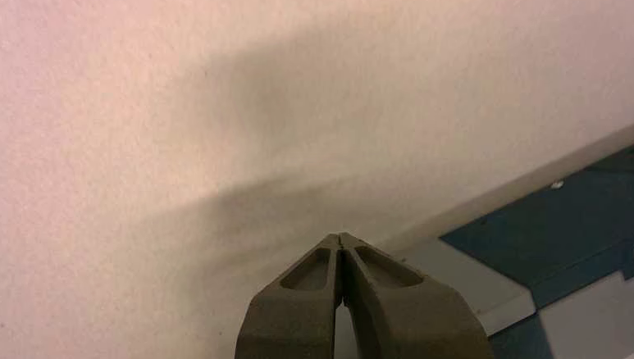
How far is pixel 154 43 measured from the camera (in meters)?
0.189

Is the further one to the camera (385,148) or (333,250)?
(385,148)

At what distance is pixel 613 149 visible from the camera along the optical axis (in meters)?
0.230

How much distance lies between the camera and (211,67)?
0.635 ft

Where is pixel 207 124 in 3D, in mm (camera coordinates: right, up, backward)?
(-60, 30, -196)

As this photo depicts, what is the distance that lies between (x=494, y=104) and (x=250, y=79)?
146mm

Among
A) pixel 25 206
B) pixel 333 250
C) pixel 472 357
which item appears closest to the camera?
pixel 472 357

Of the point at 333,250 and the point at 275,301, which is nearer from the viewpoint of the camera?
the point at 275,301

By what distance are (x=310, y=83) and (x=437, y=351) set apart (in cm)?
16.1

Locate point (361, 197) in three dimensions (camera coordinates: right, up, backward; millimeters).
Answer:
(26, -11, -210)

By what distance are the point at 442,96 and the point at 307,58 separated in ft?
0.272

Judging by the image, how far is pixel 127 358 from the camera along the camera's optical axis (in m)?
0.200

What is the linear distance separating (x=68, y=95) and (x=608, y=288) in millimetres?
265

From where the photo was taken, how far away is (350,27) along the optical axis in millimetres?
202

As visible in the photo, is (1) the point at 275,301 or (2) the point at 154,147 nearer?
(1) the point at 275,301

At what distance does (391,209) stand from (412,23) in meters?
0.109

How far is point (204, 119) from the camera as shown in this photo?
195 mm

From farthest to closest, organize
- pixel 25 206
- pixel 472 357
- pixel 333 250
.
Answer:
pixel 25 206, pixel 333 250, pixel 472 357

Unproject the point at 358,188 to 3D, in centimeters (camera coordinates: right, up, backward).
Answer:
(2.4, -0.5, -21.0)

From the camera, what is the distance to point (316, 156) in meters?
0.205

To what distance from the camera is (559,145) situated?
0.225 meters

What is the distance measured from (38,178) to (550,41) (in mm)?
305

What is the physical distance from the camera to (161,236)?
0.646 feet
